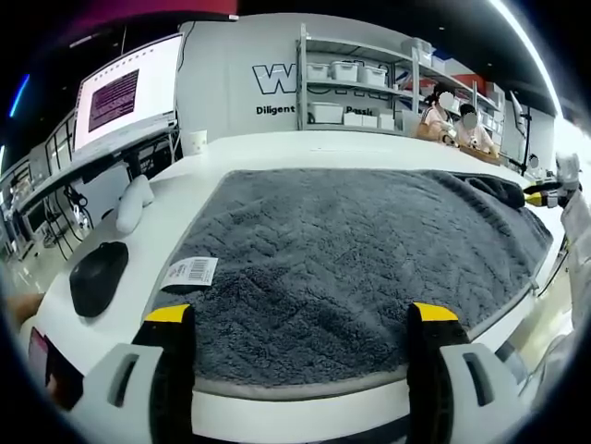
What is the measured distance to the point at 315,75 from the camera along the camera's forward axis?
6.052 ft

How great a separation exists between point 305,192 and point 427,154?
65.0cm

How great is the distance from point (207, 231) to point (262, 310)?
4.48 inches

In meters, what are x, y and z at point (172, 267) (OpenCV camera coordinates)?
(-0.111, 0.040, 0.141)

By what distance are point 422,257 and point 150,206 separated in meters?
0.38

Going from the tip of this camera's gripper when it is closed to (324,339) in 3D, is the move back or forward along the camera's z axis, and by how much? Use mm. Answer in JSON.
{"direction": "back", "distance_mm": 27}

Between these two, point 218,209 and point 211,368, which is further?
point 218,209

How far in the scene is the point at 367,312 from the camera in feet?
0.36

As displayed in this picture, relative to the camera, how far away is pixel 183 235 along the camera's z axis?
0.19 meters

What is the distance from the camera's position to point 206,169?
411mm

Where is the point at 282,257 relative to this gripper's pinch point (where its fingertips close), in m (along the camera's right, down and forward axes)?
(-0.011, -0.021, 0.033)

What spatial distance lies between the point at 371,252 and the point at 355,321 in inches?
2.75

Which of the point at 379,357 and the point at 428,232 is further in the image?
the point at 428,232

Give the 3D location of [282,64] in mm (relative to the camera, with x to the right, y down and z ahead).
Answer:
(-239, -2189, 2061)

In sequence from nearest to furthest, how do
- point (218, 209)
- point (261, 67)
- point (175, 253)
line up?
point (175, 253) → point (218, 209) → point (261, 67)

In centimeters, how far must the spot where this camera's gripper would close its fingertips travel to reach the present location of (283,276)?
2.0

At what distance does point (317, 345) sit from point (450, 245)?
0.548 feet

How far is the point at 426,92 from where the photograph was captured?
2.21m

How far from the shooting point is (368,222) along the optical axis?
0.654 feet

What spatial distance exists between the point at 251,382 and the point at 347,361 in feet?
0.17

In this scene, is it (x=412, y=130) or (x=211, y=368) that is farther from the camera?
(x=412, y=130)

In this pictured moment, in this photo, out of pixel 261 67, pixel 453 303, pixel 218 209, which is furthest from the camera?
pixel 261 67

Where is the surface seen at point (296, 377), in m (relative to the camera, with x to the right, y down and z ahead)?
(-0.001, 0.080, 0.077)

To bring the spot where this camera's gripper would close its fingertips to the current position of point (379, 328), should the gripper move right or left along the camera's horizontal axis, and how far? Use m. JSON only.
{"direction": "right", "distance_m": 0.052}

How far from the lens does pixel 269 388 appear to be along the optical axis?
0.07 meters

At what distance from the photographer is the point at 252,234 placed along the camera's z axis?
18.4 cm

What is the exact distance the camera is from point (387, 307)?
0.366 feet
